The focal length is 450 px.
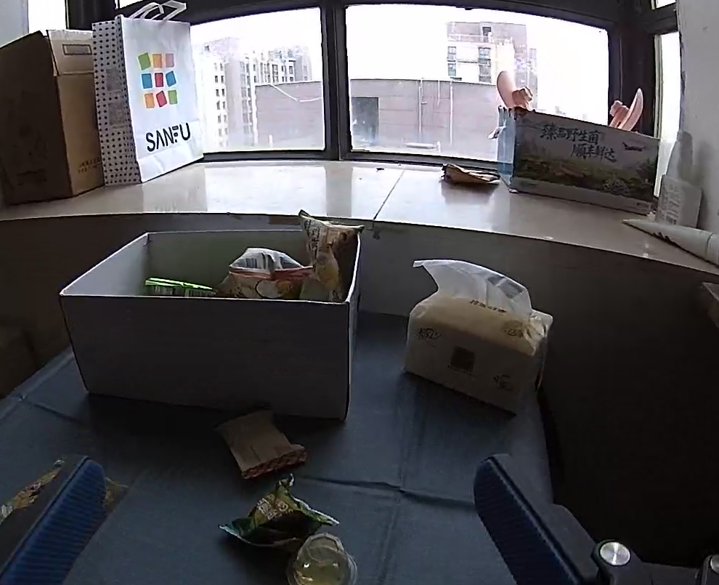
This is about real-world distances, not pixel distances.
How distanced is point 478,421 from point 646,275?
1.048 ft

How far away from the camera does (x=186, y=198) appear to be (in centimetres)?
71.0

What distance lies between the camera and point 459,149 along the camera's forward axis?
1062 millimetres

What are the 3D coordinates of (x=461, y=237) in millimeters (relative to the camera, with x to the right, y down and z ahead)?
(128, -69, 546)

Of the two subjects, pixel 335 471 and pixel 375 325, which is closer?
pixel 335 471

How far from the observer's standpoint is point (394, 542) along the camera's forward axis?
282mm

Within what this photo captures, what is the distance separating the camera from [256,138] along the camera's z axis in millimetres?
1146

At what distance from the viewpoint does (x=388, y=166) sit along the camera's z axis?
99.0 centimetres

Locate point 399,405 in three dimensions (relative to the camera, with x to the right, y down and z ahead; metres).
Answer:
(0.040, 0.109, 0.428)

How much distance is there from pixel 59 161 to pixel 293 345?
77.4 centimetres

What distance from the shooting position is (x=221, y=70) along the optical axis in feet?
3.521

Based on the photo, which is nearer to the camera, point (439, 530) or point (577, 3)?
point (439, 530)

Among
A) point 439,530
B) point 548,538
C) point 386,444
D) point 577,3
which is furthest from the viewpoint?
point 577,3

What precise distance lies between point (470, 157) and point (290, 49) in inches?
20.84

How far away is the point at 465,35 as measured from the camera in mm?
934

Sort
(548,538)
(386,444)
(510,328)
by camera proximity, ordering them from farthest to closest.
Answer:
(510,328) → (386,444) → (548,538)

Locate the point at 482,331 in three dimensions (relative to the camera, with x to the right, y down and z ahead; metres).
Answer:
(0.118, 0.035, 0.415)

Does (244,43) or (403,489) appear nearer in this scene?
(403,489)

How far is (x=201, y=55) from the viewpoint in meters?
1.053

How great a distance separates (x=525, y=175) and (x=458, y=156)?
0.320 metres

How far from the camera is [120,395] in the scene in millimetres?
412

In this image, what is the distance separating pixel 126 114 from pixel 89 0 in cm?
59.0

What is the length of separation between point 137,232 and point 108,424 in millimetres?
359
